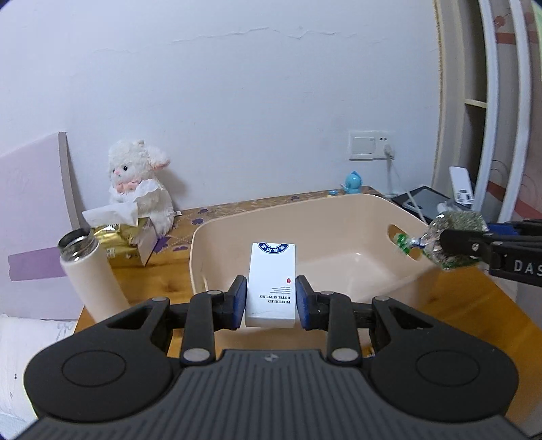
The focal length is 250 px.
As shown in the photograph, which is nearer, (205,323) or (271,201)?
(205,323)

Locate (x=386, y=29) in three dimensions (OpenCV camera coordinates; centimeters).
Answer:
(34.7, -57.7, 53.7)

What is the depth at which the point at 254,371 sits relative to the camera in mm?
55

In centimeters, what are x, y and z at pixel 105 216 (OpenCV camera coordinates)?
(-33.5, -0.9, 43.1)

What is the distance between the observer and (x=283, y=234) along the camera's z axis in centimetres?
39.3

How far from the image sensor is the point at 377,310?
3.36 inches

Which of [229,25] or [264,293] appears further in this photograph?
[229,25]

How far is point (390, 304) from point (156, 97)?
633 mm

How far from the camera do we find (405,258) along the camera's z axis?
342mm

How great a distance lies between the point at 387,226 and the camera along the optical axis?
37.9 centimetres

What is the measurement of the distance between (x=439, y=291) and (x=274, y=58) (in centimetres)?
62.2

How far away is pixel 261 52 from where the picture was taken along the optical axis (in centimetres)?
52.3

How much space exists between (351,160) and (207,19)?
0.566m

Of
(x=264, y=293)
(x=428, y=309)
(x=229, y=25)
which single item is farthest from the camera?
(x=229, y=25)

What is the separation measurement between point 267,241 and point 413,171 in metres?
0.682

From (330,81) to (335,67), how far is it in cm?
4.5

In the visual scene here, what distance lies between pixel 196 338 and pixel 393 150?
82.5 centimetres

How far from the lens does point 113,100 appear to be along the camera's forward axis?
1.589 feet

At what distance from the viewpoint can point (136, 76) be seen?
1.560 feet

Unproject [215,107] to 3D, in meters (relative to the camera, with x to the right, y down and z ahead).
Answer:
(-0.136, -0.280, 0.565)

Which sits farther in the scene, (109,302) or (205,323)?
(109,302)

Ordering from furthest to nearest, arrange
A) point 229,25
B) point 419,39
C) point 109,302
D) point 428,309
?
point 419,39
point 229,25
point 428,309
point 109,302

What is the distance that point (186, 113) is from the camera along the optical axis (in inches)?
21.82
